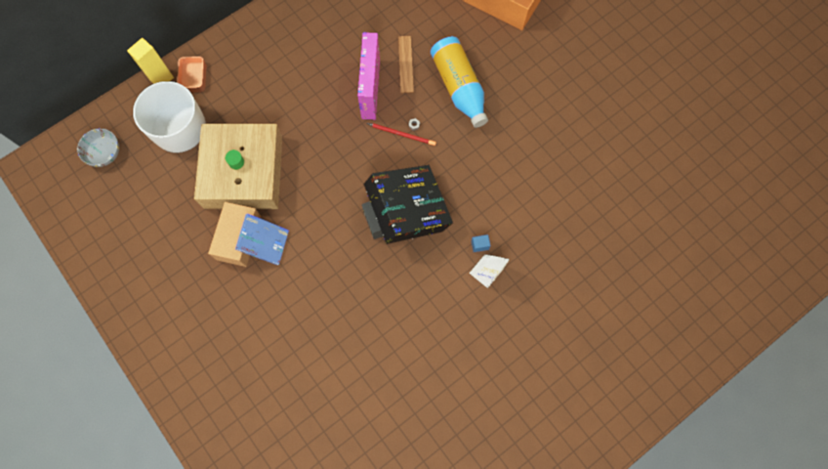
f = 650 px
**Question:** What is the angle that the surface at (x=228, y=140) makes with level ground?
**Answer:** ~0°

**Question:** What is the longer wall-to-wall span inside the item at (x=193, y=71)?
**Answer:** ~6.4 cm

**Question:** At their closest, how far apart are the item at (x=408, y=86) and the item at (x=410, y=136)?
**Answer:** ~8.2 cm

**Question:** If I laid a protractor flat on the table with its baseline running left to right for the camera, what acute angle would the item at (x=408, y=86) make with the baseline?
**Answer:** ~87°

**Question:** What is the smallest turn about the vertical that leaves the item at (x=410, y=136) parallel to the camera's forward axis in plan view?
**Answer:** ~73°

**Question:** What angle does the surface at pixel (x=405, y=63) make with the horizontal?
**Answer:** ~0°

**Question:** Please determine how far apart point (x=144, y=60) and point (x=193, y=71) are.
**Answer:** ~11.8 cm

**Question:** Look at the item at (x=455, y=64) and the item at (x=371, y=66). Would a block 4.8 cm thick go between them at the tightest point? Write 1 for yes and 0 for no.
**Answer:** 1

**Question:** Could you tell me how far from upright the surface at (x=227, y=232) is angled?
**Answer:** ~90°

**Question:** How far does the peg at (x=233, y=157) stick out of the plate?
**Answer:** ~2.5 cm

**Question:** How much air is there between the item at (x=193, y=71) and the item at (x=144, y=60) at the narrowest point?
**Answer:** ~1.5 cm

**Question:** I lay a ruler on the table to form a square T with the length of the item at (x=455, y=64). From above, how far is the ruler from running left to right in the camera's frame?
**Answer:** ~23°

